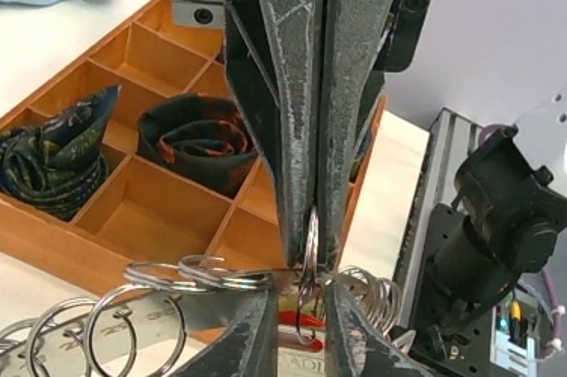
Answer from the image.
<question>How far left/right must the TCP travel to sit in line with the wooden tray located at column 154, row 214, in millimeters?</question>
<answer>115 millimeters left</answer>
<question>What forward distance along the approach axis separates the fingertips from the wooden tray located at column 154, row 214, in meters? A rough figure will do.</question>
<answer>0.21 meters</answer>
